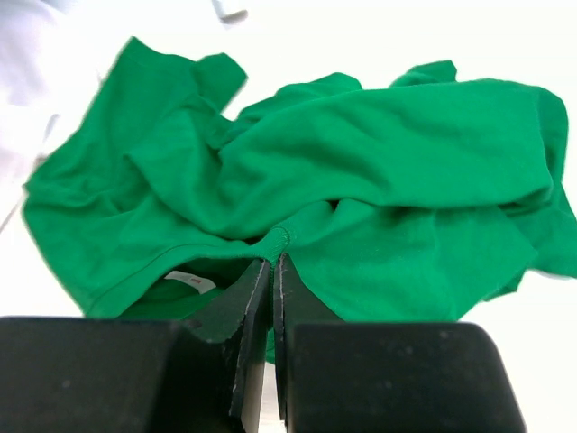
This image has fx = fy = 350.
- Determine the additional camera distance of the spot at 380,71 over the spot at 462,87.
- It's 13.6 cm deeper.
- How far from the camera would you say the spot at 470,69 is?
- Roughly 36.1 cm from the viewpoint.
- what is distance between the spot at 101,271 and the spot at 462,87
- Roughly 28.4 cm in a straight line.
